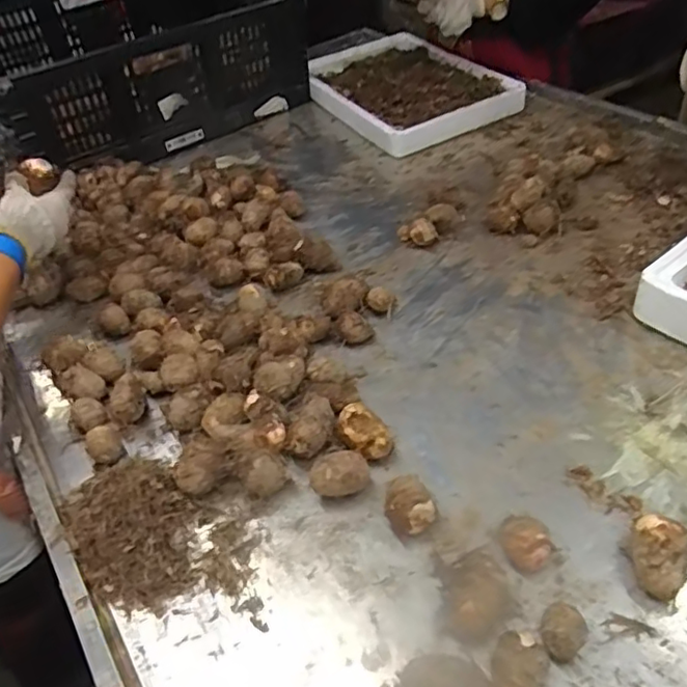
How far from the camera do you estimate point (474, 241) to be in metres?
0.946

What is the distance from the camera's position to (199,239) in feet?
3.148

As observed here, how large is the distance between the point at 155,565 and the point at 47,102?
96.1cm

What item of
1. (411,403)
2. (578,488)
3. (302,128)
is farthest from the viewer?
(302,128)

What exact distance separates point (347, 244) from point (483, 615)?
2.013 ft

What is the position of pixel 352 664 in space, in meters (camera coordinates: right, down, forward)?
(0.007, 0.264, 0.515)

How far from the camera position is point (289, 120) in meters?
1.387

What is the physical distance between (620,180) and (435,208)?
0.320 meters

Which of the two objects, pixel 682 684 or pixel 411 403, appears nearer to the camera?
pixel 682 684

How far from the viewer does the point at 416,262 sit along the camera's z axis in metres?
0.927

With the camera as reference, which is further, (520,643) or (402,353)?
(402,353)

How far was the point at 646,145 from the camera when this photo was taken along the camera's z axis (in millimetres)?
1080

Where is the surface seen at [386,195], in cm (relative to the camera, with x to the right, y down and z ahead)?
(7.5, -25.7, 109.0)

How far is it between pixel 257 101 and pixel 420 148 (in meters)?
0.433

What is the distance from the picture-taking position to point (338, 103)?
1355 millimetres

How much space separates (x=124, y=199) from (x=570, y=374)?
2.673ft

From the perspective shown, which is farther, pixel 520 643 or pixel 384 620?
pixel 384 620

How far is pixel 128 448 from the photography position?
714 mm

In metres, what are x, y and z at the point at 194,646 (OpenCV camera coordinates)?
(-0.128, 0.260, 0.539)

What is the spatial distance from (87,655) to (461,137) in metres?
1.048

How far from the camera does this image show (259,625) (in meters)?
0.546

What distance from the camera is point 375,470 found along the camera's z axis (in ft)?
2.122

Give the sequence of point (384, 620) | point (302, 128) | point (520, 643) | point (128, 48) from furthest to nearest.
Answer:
point (302, 128), point (128, 48), point (384, 620), point (520, 643)
